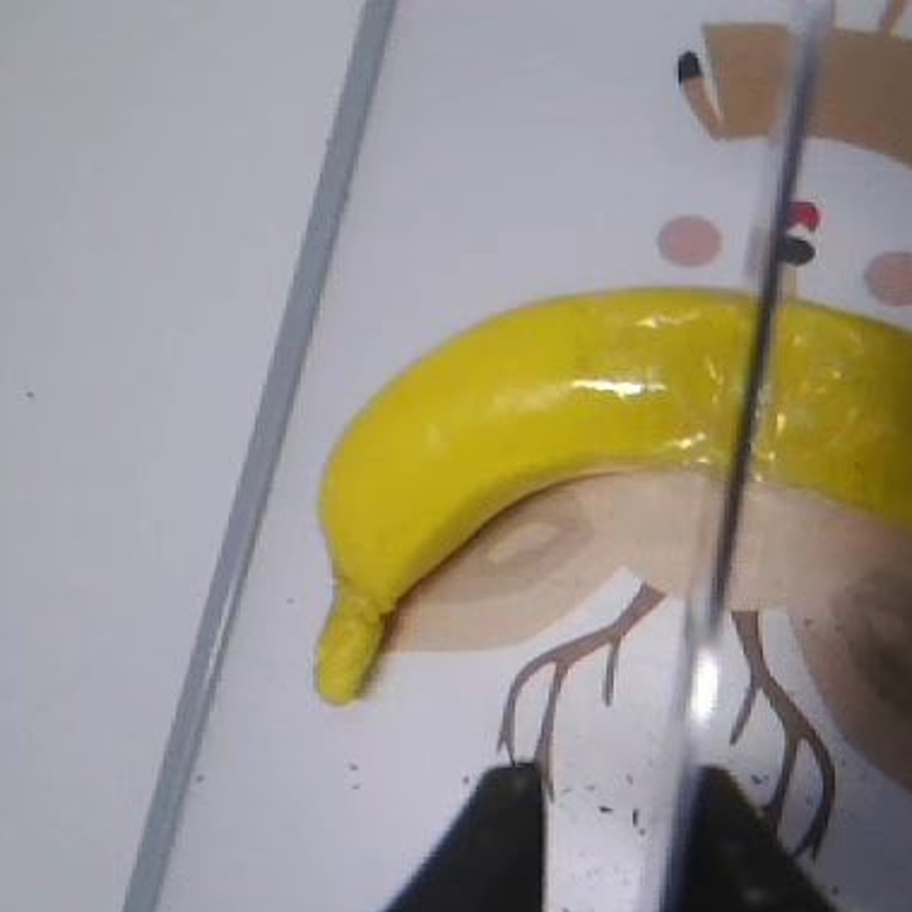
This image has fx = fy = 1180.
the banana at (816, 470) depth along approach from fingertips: 95 mm
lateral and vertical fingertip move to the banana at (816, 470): 38 mm to the right, then 13 mm up
